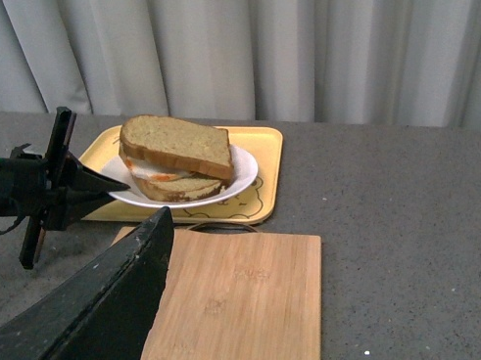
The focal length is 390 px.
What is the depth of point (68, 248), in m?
0.459
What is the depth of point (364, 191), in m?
0.547
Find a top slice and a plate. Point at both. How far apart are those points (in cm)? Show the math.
Top slice: at (169, 142), depth: about 50.3 cm
Plate: at (246, 166), depth: about 53.7 cm
Gap in the image plane: about 10.1 cm
Depth gap = 53.7 - 50.3 = 3.4 cm
Straight-line distance = sqrt(gap in the image plane^2 + depth gap^2) = sqrt(10.1^2 + 3.4^2) = 10.7 cm
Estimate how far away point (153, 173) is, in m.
0.480
